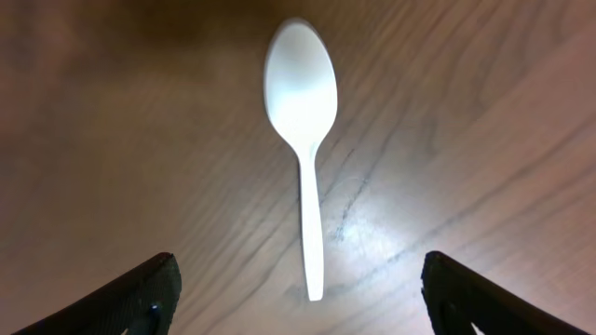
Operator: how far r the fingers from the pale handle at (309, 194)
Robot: 0.087 m
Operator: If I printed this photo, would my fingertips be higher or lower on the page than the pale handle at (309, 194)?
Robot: lower
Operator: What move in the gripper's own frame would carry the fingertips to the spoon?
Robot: right 0.003 m, up 0.042 m, forward 0.089 m
